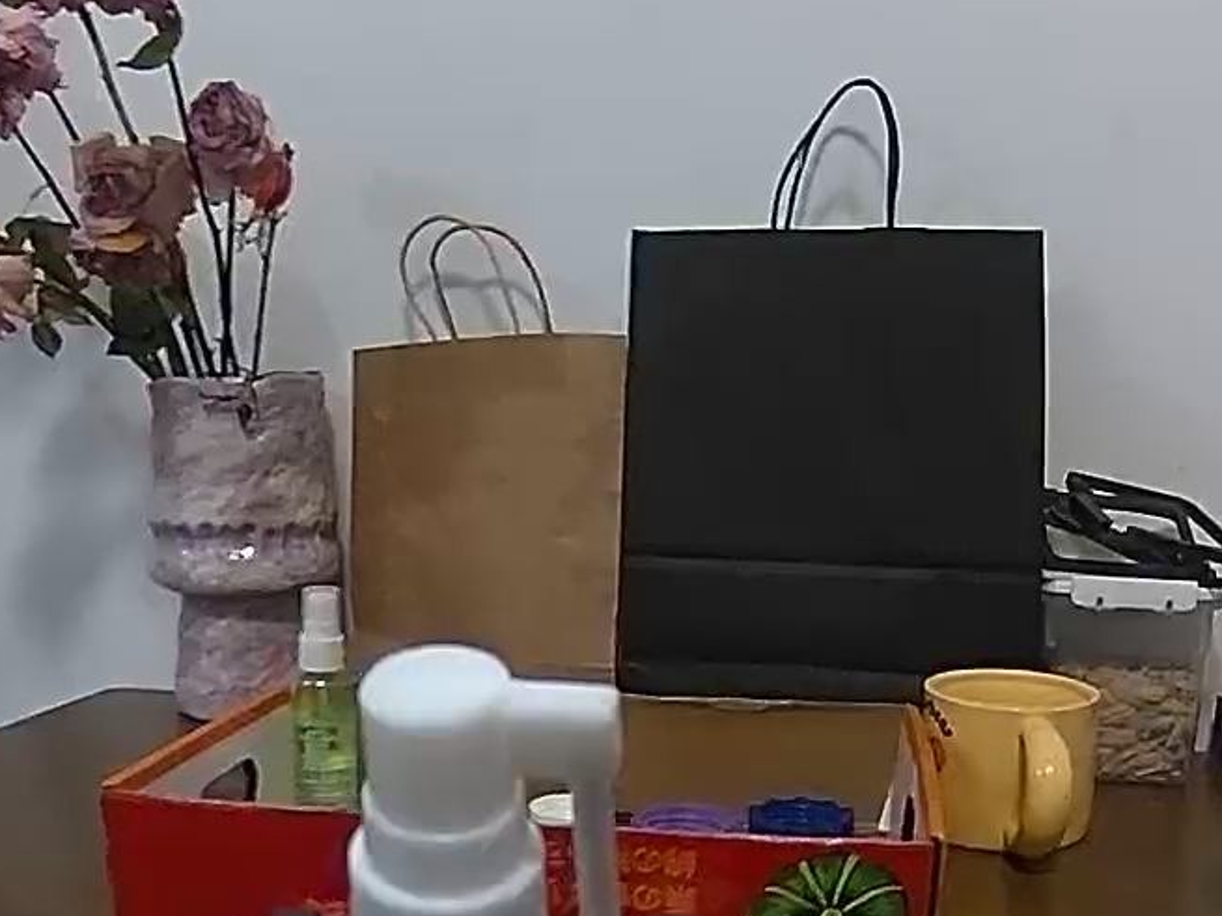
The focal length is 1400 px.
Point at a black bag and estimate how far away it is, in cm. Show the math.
Position in the image: (838, 450)
Endpoints: (628, 386), (1044, 394)
Size in pixels = √((1044 − 628)² + (394 − 386)²) = 416 px
Physical size ≈ 25.1 cm
Distance = focal length × physical size ÷ size in pixels = 1400 × 25.1 ÷ 416 = 84.5 cm
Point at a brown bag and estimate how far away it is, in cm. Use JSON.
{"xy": [484, 497], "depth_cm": 92.4}
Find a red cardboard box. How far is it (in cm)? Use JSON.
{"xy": [838, 907], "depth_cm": 48.3}
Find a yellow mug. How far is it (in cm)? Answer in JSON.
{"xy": [1015, 767], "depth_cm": 65.5}
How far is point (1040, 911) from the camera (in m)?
0.584
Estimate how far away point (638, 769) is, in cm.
72.5
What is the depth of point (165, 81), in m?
1.023
